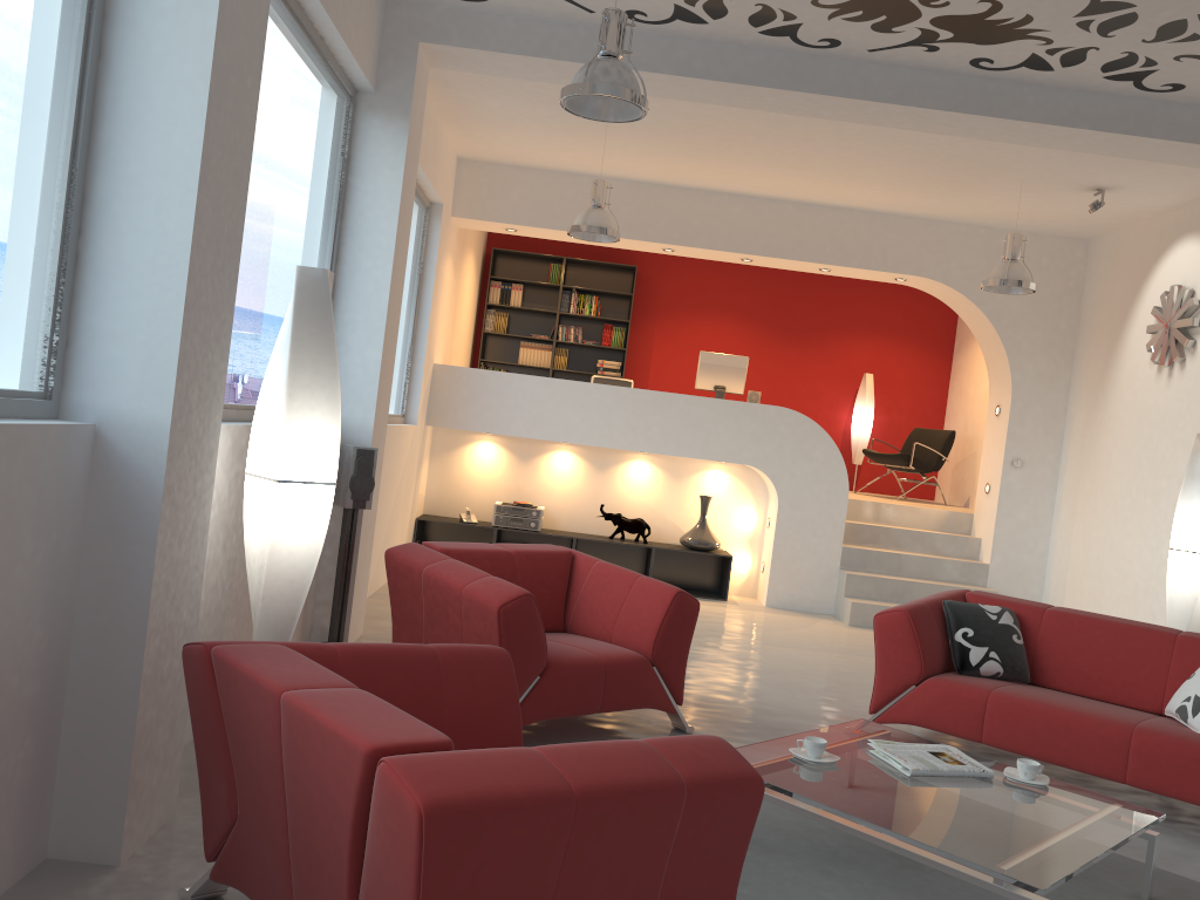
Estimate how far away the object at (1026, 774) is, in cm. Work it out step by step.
Edge pixels: (1003, 770), (1049, 780)
Physical size: about 16.9 cm
Size in pixels = sqrt((1049 - 1003)^2 + (780 - 770)^2) = 47 px
Focal length: about 1040 px
Distance = focal length * physical size / size in pixels = 1040 * 16.9 / 47 = 374.0 cm
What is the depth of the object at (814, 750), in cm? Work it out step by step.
Edge pixels: (790, 752), (839, 757)
Physical size: about 17.6 cm
Size in pixels = sqrt((839 - 790)^2 + (757 - 752)^2) = 49 px
Distance = focal length * physical size / size in pixels = 1040 * 17.6 / 49 = 373.6 cm
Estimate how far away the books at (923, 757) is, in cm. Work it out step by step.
Edge pixels: (874, 756), (983, 764)
Physical size: about 39.5 cm
Size in pixels = sqrt((983 - 874)^2 + (764 - 756)^2) = 109 px
Distance = focal length * physical size / size in pixels = 1040 * 39.5 / 109 = 376.9 cm
